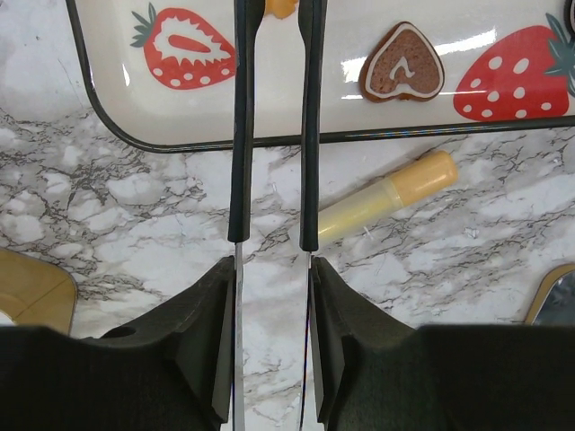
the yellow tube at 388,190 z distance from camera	9.1 inches.
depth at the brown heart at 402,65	8.2 inches.
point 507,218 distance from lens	9.9 inches.
